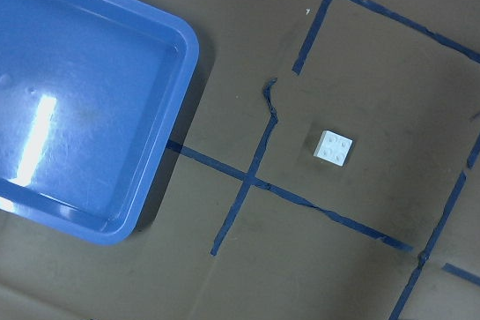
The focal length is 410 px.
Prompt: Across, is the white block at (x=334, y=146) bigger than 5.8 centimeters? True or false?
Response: False

